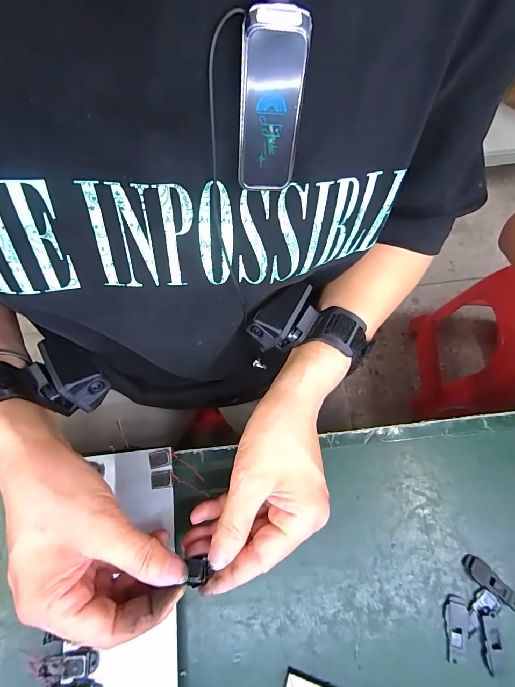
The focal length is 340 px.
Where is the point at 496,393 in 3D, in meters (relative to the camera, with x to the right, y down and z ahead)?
(0.481, 0.100, 0.681)

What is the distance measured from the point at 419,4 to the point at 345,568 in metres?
0.343

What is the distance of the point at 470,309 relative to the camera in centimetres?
107.1

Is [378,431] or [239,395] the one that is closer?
[378,431]

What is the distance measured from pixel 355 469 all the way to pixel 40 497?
22.9cm

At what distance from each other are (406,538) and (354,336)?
0.547ft

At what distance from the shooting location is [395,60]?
156 mm

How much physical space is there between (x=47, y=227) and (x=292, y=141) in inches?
5.12

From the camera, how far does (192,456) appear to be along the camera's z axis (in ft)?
0.975

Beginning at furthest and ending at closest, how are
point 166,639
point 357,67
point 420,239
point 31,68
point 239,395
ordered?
point 239,395 → point 420,239 → point 166,639 → point 357,67 → point 31,68

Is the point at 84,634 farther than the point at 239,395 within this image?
No

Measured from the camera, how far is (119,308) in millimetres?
220

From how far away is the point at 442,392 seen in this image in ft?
2.927

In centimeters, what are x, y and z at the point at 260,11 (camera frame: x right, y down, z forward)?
(0.1, -12.1, 12.4)

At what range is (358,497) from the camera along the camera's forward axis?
0.282 m

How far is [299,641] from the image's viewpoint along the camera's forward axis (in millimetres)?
250

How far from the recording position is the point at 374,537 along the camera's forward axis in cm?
27.2

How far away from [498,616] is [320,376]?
0.220 metres

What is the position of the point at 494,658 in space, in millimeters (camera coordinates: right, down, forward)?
(169, 224, 241)

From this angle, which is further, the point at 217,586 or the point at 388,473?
the point at 388,473

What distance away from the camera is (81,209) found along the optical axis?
0.572 feet

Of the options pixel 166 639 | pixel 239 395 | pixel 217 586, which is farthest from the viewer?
pixel 239 395

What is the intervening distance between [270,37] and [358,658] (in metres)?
0.370
